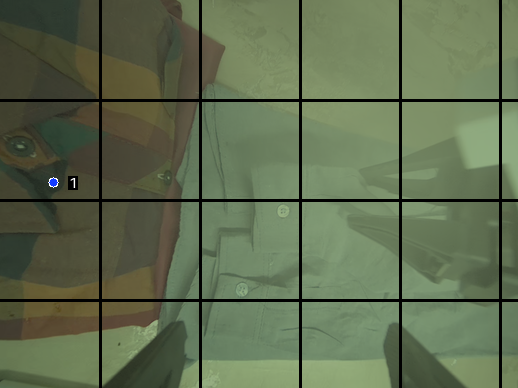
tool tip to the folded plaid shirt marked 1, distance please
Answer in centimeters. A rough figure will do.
About 19 centimeters.
